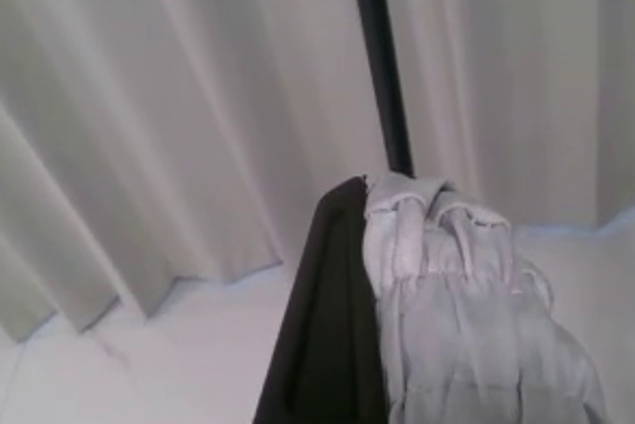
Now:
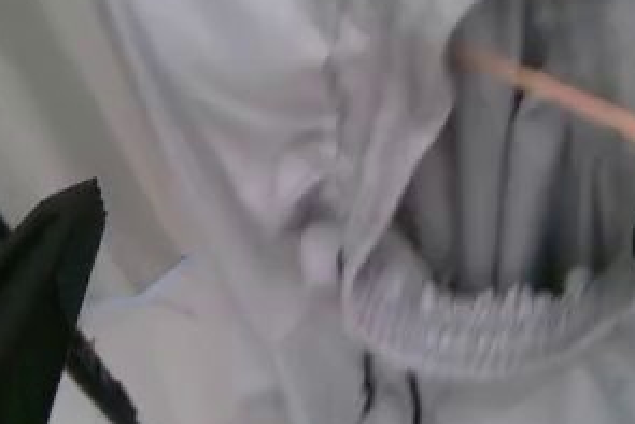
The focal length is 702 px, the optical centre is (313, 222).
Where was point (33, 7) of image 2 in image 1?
out of view
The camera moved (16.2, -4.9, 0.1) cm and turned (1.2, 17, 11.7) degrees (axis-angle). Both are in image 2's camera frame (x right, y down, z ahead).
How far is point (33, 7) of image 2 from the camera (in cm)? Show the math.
In image 1: out of view, so can't triangulate
Depth by eye ≈ 109.9 cm
